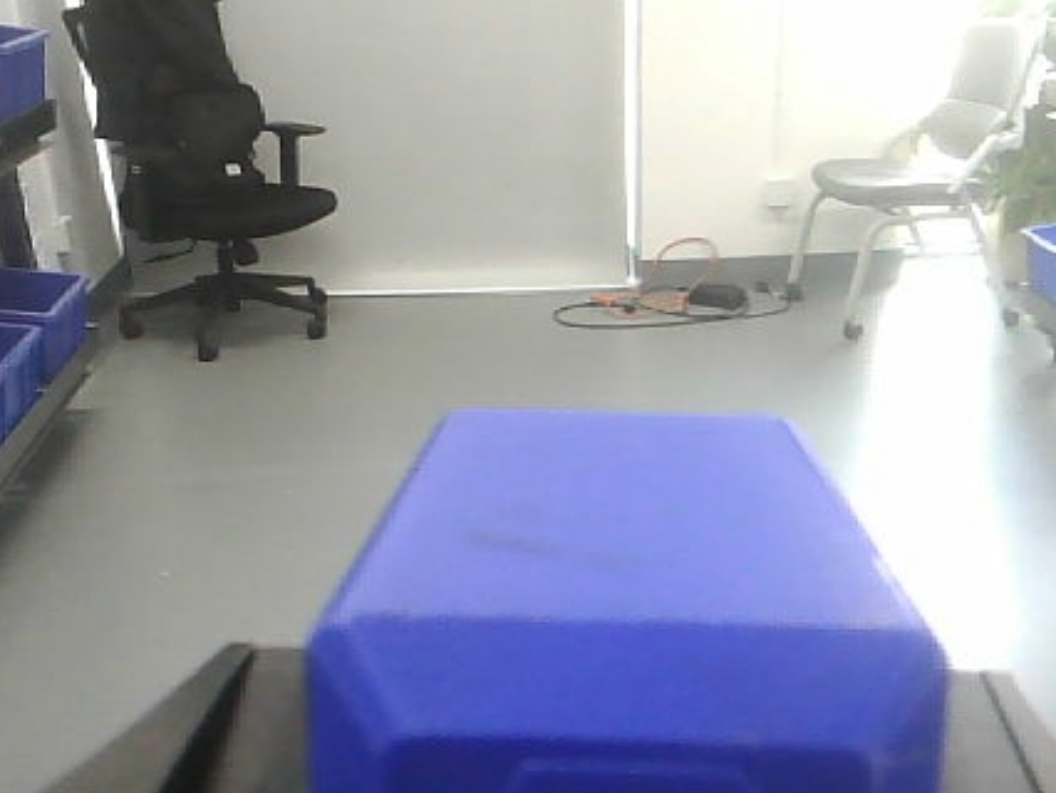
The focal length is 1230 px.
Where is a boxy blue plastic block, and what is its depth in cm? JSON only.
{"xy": [628, 680], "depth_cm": 7.6}
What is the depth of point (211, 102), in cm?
331.3
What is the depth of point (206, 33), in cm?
330.4
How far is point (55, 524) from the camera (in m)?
2.453
